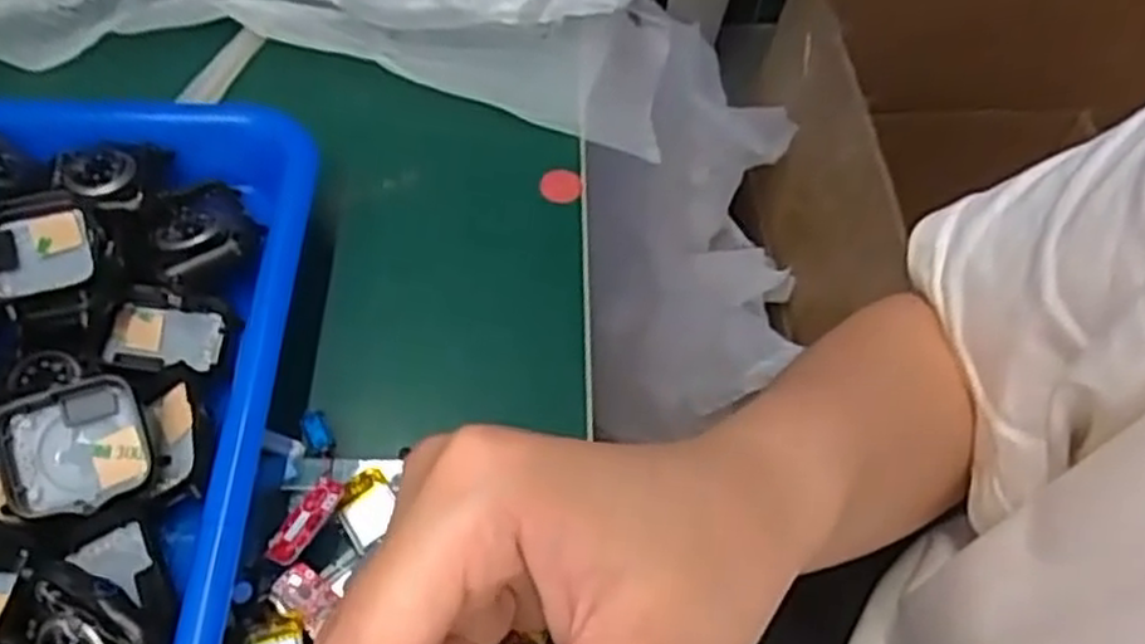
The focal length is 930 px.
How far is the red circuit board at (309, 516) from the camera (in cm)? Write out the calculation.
Opposite edges: (334, 478), (269, 563)
Actual size ≈ 3.2 cm
Size in pixels = √((334 − 269)² + (563 − 478)²) = 107 px
Depth = focal length × actual size / size in pixels = 930 × 3.2 / 107 = 27.8 cm
